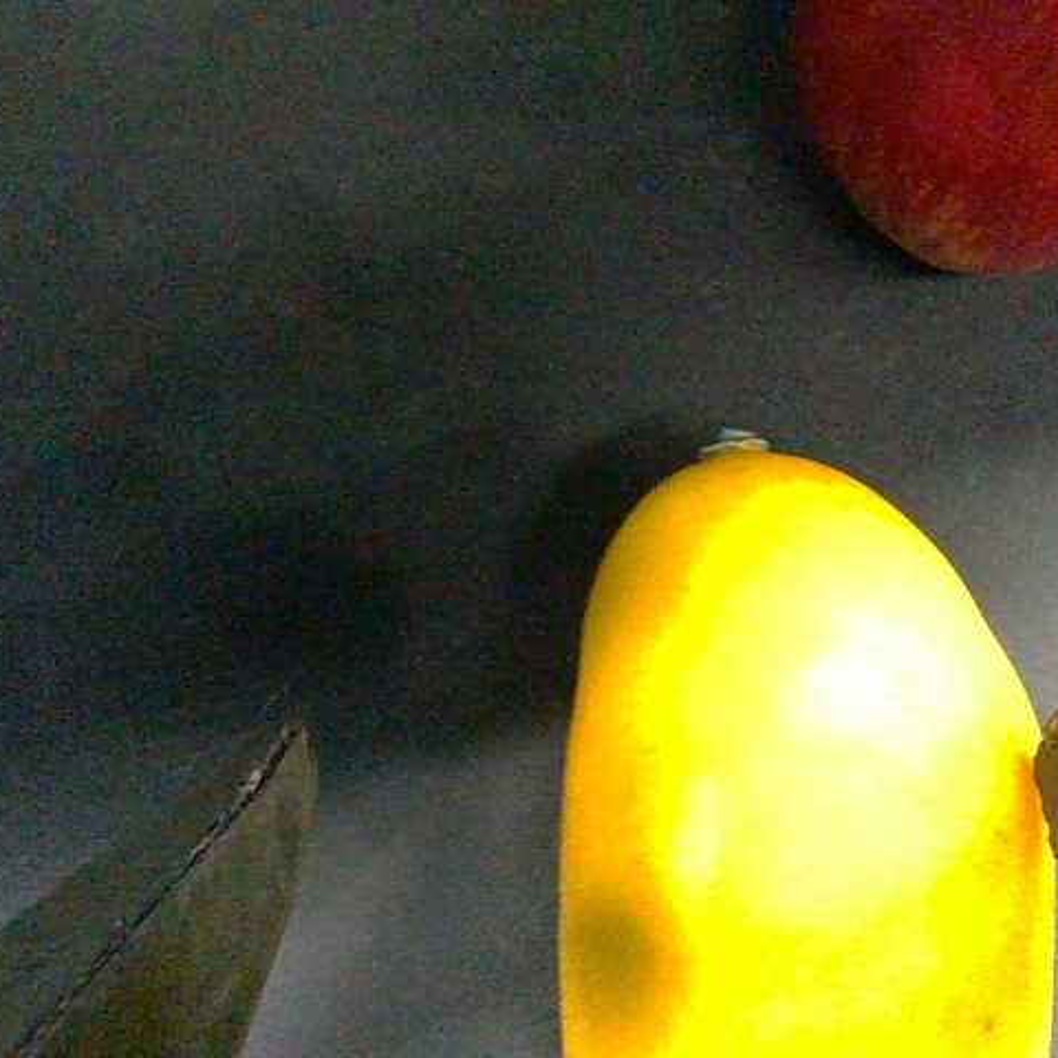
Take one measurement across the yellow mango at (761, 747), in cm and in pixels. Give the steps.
Actual size ≈ 5.3 cm
Opposite edges: (569, 747), (1037, 747)
Size in the image = 1037 - 569 = 468 px
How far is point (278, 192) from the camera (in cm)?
15.8
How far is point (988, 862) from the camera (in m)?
0.091
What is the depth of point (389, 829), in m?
0.140
